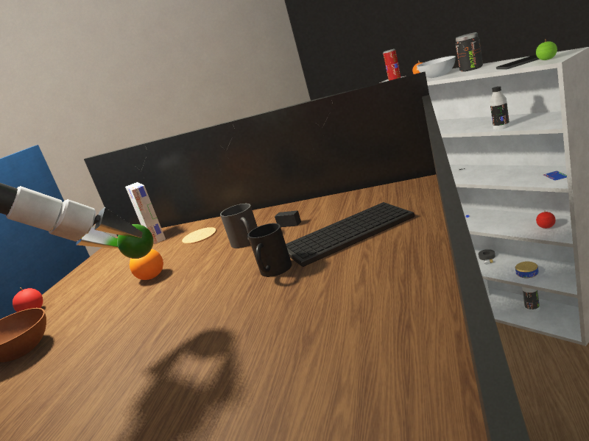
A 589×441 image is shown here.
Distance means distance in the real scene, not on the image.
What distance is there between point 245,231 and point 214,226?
27.6cm

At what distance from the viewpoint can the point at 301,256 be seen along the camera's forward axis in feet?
3.555

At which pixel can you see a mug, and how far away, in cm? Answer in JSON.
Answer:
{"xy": [269, 250], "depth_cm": 104.9}

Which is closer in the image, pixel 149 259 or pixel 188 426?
pixel 188 426

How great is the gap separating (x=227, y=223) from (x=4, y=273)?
70.5cm

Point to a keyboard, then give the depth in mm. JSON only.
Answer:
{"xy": [346, 233], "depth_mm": 1137}

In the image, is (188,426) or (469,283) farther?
(188,426)

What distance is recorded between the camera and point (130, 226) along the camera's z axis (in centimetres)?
89.7

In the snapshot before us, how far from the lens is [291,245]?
1156 mm

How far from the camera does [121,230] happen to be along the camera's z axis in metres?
0.877

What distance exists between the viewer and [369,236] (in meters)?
1.121

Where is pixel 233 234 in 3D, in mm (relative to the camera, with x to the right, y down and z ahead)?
(-157, 37, 1271)

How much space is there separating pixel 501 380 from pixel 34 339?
0.997 metres

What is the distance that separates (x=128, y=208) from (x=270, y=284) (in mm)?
846

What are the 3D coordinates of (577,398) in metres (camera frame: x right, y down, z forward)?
(0.955, 0.602, 1.660)

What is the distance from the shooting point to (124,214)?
1.699 meters

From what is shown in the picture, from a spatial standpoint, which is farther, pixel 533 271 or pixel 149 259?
pixel 533 271

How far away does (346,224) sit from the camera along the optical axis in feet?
3.893

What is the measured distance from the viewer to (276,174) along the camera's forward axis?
1527mm

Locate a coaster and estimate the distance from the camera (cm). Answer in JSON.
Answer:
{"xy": [199, 235], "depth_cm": 145.7}
